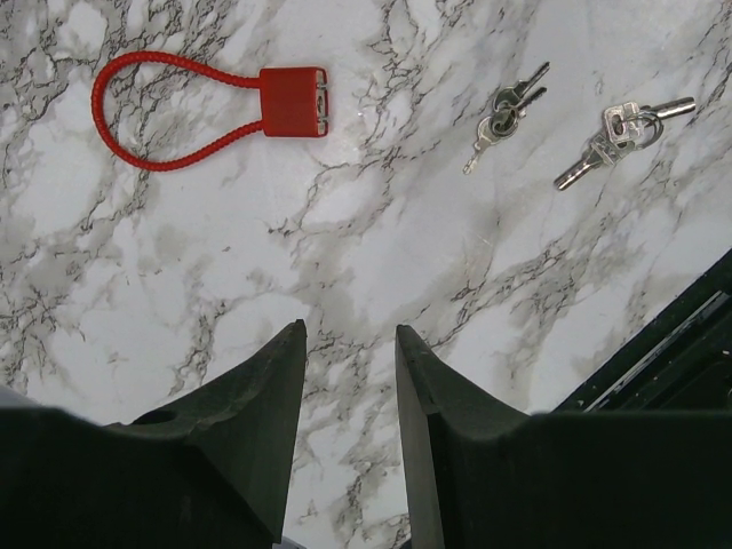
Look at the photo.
Q: Say whether pixel x=125, y=420 is located less than 20 centimetres from the camera that shot this.
A: Nope.
Q: farther from camera: pixel x=522, y=302 or pixel x=581, y=86?
A: Pixel x=522, y=302.
Q: Range to pixel x=498, y=37?
A: 21.6 centimetres.
Q: What's the spatial distance between pixel x=581, y=86 and pixel x=570, y=98?
A: 0.7 centimetres.
Q: pixel x=37, y=25 further than 52 centimetres from cam
A: Nope.
